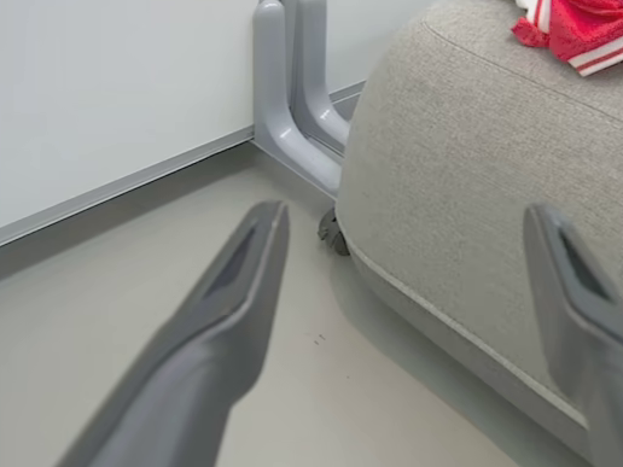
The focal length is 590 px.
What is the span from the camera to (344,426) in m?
0.545

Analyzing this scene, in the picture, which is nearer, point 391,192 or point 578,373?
point 578,373

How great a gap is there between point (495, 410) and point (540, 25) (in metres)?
0.366

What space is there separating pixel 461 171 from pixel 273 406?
28.4 centimetres

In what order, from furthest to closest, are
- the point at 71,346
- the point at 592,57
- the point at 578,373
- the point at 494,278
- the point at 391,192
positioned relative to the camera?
the point at 71,346
the point at 391,192
the point at 494,278
the point at 592,57
the point at 578,373

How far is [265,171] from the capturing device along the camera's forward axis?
0.791 meters

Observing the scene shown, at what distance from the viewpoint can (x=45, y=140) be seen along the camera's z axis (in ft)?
1.859

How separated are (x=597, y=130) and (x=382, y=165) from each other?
0.573ft

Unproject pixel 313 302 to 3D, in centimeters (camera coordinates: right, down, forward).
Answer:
(0.4, 7.3, 64.5)

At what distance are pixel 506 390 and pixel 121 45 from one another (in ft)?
1.536

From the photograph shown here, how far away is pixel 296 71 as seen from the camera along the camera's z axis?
0.741 metres

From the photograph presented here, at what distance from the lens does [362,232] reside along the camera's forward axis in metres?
0.525

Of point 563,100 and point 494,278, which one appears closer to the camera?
point 563,100

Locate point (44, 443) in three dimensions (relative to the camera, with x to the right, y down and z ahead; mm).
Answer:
(-216, 171, 520)

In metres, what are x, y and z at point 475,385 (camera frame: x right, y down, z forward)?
(0.164, 0.151, 0.582)

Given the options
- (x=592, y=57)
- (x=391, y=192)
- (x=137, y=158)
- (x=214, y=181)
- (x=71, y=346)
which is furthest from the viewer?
(x=214, y=181)

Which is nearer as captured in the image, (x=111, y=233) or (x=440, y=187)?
(x=440, y=187)

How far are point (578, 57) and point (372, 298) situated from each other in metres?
0.368

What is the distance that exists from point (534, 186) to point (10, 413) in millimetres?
469

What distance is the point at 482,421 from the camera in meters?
0.555

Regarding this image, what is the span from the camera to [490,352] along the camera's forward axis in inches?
18.53

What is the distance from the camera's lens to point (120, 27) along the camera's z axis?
0.550 m

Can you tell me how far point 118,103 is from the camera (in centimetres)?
59.6
